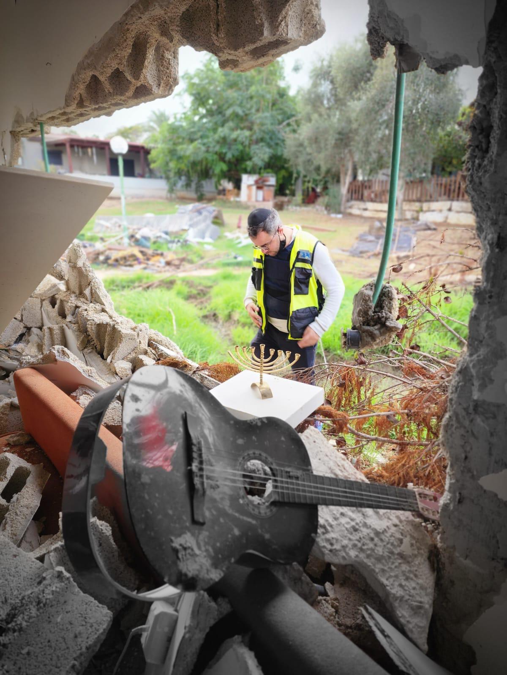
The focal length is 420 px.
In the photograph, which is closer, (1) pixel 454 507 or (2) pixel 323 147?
(1) pixel 454 507

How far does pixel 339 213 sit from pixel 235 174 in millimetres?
4925

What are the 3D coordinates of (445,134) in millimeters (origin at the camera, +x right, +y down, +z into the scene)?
(5348, -5666, 11727)

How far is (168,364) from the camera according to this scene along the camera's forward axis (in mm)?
3252

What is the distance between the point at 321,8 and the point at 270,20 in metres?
0.37

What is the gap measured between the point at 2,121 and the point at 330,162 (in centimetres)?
1217

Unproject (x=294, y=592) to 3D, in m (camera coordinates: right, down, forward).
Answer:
(0.14, 0.88, 1.45)

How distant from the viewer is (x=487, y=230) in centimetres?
122

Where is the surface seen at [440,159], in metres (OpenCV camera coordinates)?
(5.67, -5.42, 12.75)

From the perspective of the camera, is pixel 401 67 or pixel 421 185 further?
pixel 421 185

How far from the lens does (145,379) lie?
1323 millimetres

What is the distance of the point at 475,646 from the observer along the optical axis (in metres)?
1.43

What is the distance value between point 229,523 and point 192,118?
19479 millimetres

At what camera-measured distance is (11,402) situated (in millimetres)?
2969

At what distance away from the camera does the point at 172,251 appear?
42.6 feet

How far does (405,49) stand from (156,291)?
27.2 feet

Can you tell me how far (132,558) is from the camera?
5.69 feet

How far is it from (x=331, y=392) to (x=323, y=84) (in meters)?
14.6

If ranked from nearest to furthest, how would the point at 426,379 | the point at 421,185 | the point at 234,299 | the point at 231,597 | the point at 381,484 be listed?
the point at 231,597 < the point at 381,484 < the point at 426,379 < the point at 234,299 < the point at 421,185

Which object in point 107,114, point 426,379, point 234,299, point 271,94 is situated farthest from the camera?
point 271,94

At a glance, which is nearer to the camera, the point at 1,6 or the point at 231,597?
the point at 231,597

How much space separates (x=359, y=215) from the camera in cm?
1590

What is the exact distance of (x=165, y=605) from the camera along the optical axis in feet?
4.74
